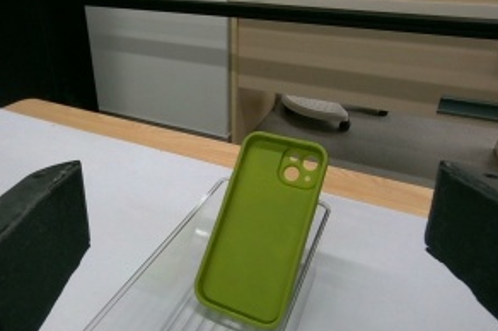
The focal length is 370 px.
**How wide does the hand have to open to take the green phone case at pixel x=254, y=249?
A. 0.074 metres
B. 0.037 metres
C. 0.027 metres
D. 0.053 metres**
A

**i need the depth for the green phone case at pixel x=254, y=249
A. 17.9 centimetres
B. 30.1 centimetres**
B

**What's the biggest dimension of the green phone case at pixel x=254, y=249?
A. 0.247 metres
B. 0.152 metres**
B

